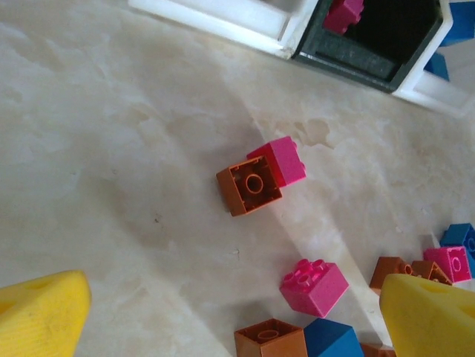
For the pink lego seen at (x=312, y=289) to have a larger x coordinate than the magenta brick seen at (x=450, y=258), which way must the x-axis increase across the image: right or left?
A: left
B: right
A
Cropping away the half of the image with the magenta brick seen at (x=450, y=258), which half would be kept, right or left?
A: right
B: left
B
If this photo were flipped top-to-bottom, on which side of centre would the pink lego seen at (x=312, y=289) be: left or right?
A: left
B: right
B
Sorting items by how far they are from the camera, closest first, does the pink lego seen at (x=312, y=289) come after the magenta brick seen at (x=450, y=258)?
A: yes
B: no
B
